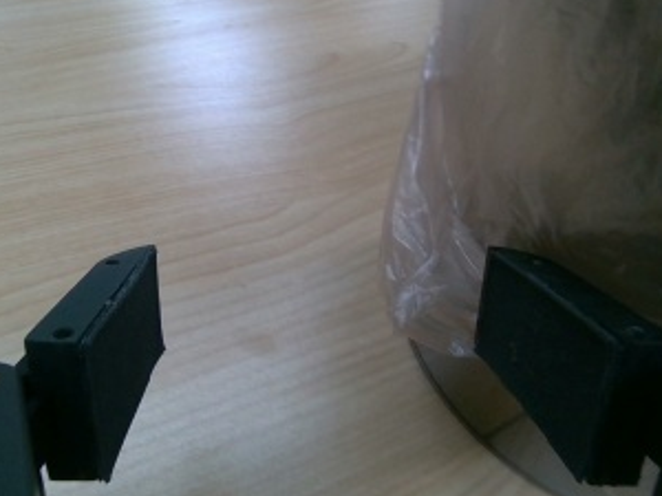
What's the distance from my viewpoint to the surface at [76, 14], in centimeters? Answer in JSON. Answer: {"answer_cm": 25.7}
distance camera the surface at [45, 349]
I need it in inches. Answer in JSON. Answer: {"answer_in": 2.5}
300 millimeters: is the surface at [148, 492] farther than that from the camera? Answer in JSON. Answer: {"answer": false}
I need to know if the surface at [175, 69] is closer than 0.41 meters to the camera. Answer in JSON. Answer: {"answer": true}
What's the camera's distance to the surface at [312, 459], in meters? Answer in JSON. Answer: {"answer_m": 0.142}
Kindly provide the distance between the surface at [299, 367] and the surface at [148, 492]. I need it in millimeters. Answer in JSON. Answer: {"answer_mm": 58}
